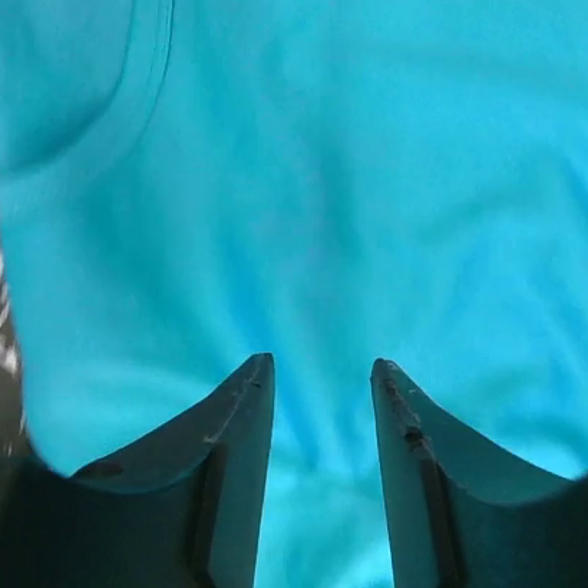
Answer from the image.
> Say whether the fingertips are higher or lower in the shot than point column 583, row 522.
In the shot, the fingertips appear higher than point column 583, row 522.
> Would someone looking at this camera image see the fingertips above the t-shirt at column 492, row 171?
No.
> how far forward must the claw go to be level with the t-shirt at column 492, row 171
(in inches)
3.5 in.
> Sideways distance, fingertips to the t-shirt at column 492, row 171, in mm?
Approximately 61 mm right.
